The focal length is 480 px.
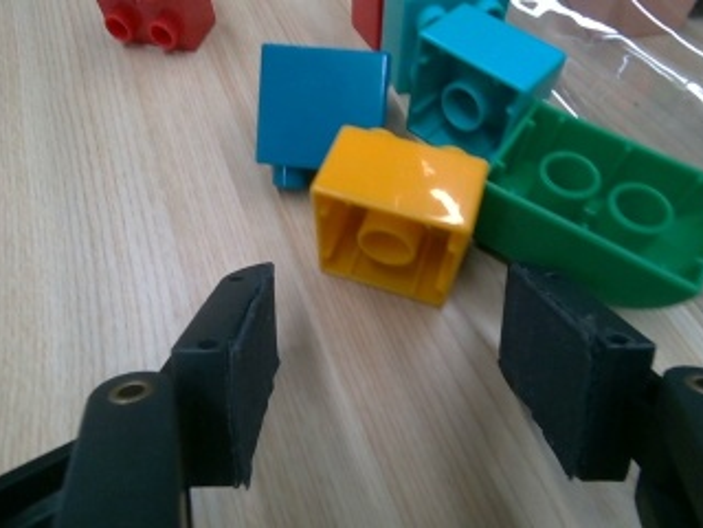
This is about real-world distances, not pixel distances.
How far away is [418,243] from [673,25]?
0.460ft

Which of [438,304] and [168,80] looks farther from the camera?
[168,80]

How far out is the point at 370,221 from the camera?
9.8 centimetres

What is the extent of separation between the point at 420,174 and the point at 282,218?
47 mm

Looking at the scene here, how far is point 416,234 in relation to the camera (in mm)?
98

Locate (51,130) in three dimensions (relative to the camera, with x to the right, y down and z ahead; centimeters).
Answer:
(-9.1, -4.0, 14.4)

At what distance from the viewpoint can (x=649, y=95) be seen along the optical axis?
0.497 ft

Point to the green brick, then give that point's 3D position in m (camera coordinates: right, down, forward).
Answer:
[611,207], at (0.054, -0.012, 0.099)

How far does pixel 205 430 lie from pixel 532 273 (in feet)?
0.194

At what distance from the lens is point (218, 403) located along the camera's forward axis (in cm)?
6.5

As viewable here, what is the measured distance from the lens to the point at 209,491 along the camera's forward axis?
0.090m

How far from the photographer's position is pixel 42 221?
0.417ft

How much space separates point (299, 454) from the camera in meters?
0.097

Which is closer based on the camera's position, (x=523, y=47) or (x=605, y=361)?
(x=605, y=361)

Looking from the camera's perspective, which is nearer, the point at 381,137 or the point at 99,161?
the point at 381,137

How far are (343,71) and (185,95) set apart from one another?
65 millimetres

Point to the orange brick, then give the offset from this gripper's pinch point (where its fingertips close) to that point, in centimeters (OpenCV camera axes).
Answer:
(398, 212), offset (0.0, -1.6, -2.2)

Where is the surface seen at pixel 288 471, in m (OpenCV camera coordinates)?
(-0.013, 0.042, 0.096)

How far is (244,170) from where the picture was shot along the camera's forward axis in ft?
0.445
